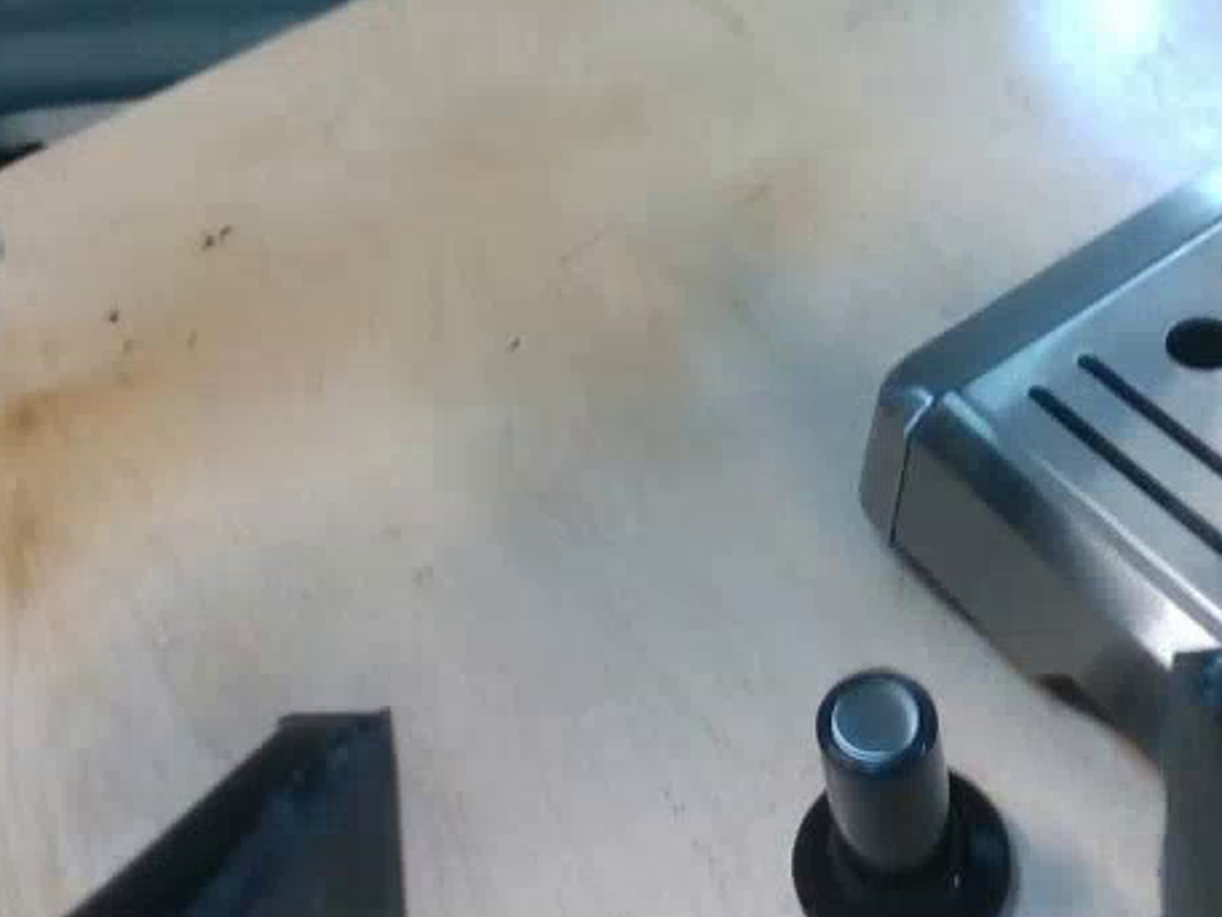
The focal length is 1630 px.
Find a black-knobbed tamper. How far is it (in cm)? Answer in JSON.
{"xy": [894, 822], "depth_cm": 34.0}
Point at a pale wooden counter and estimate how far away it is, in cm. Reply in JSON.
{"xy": [413, 356], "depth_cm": 52.7}
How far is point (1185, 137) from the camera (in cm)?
53.8
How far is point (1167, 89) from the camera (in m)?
0.557
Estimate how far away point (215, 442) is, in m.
0.515
